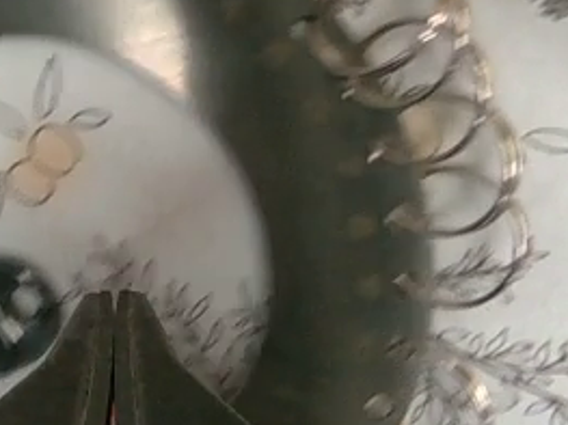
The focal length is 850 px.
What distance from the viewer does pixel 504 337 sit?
151mm

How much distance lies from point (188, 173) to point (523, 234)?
55 mm

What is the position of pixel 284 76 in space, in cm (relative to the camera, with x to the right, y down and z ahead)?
(0.0, -2.2, 14.0)

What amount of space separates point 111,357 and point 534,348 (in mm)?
76

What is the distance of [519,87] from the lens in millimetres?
139

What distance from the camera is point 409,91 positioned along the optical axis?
0.14m

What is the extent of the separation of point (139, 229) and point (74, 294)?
1.9 cm

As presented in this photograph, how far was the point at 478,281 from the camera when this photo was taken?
14.9 cm

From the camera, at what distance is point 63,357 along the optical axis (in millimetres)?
107

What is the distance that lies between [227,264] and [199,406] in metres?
0.06

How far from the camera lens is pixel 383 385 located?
0.15 m

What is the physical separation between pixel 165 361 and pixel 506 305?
0.218ft

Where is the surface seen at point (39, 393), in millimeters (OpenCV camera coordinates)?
(-27, 21, 93)

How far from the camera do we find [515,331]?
15.1 centimetres

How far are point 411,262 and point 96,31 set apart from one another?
0.215 ft

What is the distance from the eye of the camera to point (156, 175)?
148 mm

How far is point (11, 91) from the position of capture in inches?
5.72

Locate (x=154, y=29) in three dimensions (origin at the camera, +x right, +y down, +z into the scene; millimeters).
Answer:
(-22, -31, 140)
